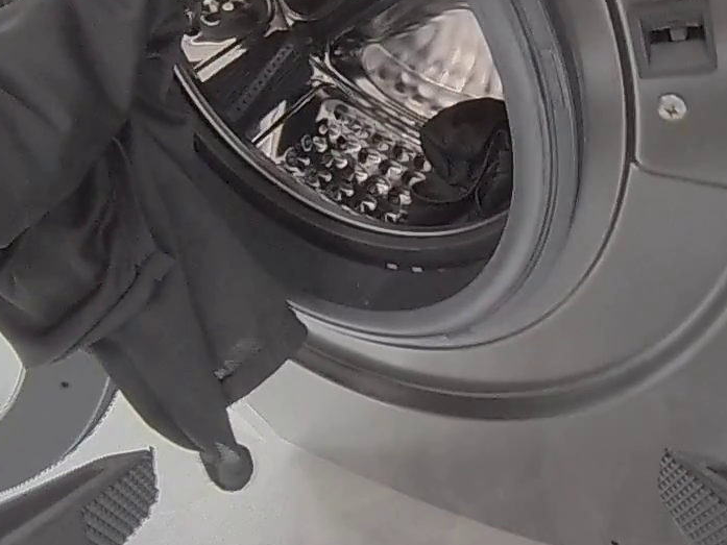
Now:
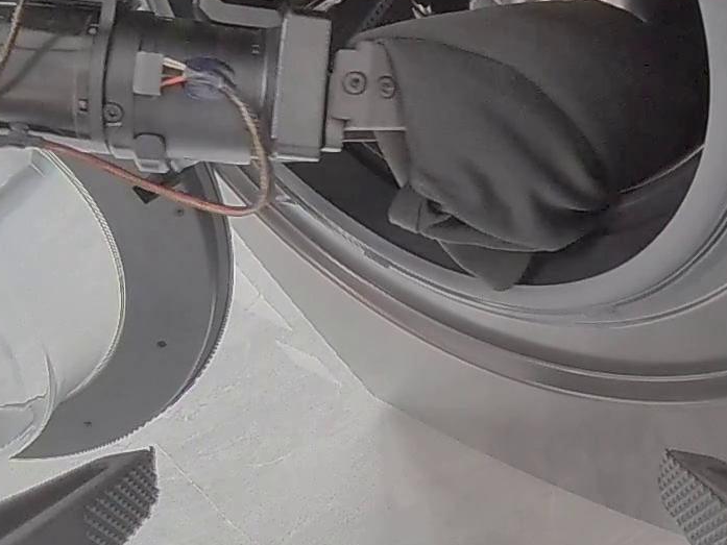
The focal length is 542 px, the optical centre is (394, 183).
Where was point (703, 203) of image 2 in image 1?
[520, 227]
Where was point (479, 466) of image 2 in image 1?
[386, 501]
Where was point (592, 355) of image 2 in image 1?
[462, 378]
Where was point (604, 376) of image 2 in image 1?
[476, 397]
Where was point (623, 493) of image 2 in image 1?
[520, 516]
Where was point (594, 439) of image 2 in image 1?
[480, 462]
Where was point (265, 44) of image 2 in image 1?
moved
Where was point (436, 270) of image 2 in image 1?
[317, 303]
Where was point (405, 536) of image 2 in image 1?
out of view
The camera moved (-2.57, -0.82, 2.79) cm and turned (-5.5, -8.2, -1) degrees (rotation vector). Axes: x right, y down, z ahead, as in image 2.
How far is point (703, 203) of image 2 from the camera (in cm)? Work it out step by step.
Same point in image 1: (520, 227)
Lens distortion: too large to triangulate
Depth ≈ 16.3 cm
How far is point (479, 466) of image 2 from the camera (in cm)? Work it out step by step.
Same point in image 1: (386, 501)
Lens distortion: too large to triangulate
Depth ≈ 52.9 cm
